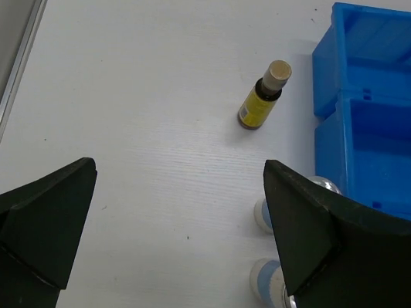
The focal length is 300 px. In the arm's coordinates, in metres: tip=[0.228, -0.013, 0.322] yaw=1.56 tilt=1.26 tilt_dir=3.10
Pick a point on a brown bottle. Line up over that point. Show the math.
Brown bottle: at (263, 94)
Going straight down, the gripper lands at: (169, 221)
Error right in the image ≈ 0.119 m
Error up in the image ≈ 0.152 m
Image right, in the arm's axes = (cos(yaw), sin(yaw)) = (cos(1.56), sin(1.56)) = (0.011, 1.000)
Image up, in the arm's axes = (-sin(yaw), cos(yaw)) = (-1.000, 0.011)
Move = error right * image right + error up * image up = 0.119 * (0.011, 1.000) + 0.152 * (-1.000, 0.011) = (-0.151, 0.121) m
Target = tip + move = (0.228, -0.013) + (-0.151, 0.121) = (0.077, 0.108) m
Length of the move = sqrt((-0.151)^2 + 0.121^2) = 0.193 m
Lined up before moving (within 0.02 m)? 0.193 >= 0.02, so no
